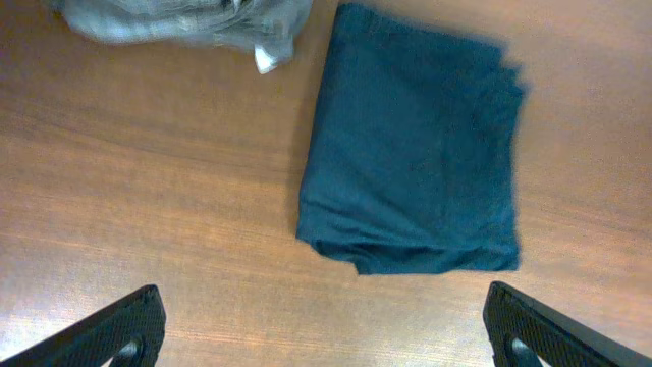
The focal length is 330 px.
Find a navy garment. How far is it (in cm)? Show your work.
Pixel: (405, 205)
Edges: (406, 273), (414, 28)
Size in the image = √((414 − 406)² + (273 − 28)²) = 245 px
Real size ≈ 29.6 cm
Distance = focal length × real size / size in the image = 330 × 29.6 / 245 = 39.9 cm
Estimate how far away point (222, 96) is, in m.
0.382
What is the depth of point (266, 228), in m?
0.363
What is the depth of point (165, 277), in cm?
33.8
